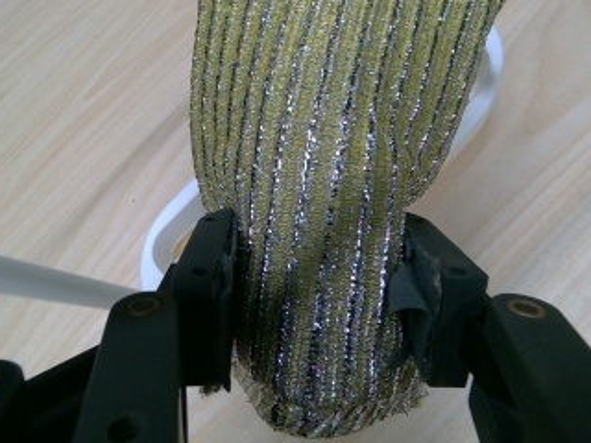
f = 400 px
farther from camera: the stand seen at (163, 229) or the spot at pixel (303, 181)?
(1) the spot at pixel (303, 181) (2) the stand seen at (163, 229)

2

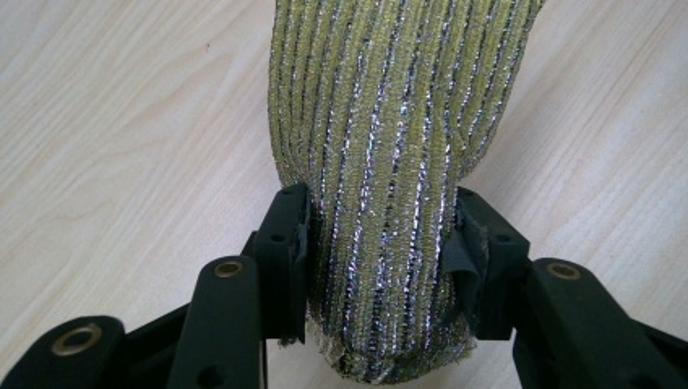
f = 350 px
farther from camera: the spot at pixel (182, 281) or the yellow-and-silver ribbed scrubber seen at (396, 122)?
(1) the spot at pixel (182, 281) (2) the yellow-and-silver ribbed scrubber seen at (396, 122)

1

